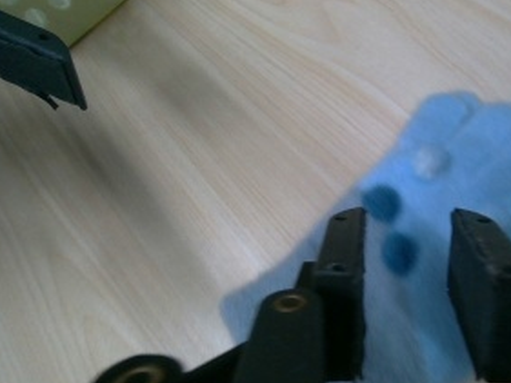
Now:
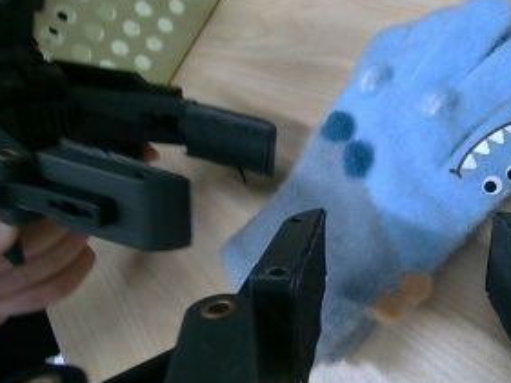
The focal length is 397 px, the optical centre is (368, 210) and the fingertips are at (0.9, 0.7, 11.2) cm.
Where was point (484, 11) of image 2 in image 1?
out of view
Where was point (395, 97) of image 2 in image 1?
[451, 194]
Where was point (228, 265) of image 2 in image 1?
[228, 318]
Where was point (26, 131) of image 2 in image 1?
out of view
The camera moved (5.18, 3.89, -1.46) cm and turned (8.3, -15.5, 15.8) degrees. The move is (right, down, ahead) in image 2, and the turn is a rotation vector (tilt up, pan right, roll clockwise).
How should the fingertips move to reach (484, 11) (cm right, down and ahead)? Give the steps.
Match in image 1: out of view, so can't triangulate
Depth by eye ≈ 13.4 cm
Right of the camera = (x - centre x) · depth / focal length = (484 - 368) · 13.4 / 397 = 3.9 cm
Down from the camera = (y - centre y) · depth / focal length = (11 - 210) · 13.4 / 397 = -6.7 cm
From the fingertips = (right, down, depth) - fingertips = (3.9, -6.7, 13.4) - (0.9, 0.7, 11.2) = (3.0, -7.4, 2.2) cm
Would closing now pinch that exact spot? no
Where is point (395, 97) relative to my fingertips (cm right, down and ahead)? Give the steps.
Match in image 1: (451, 194)
Lens distortion: small
Corrected for the turn = (451, 194) rotated by (-8.3, 15.5, -15.8) degrees = (571, 212)
Parallax in x = 571 - 395 = 176 px
Pixels from centre = 571 - 368 = 203 px
Depth = (focal length · move right - pixels from centre · move ahead) / parallax = (397 · 5.18 - 203 · (-1.46)) / 176 = (2056.46 - (-296.38)) / 176 = 2352.84 / 176 = 13.4 cm
Right of the camera = (x - centre x) · depth / focal length = (395 - 368) · 13.4 / 397 = 0.9 cm
Down from the camera = (y - centre y) · depth / focal length = (97 - 210) · 13.4 / 397 = -3.8 cm
From the fingertips = (right, down, depth) - fingertips = (0.9, -3.8, 13.4) - (0.9, 0.7, 11.2) = (0.0, -4.5, 2.2) cm
Would closing now pinch that exact spot? no
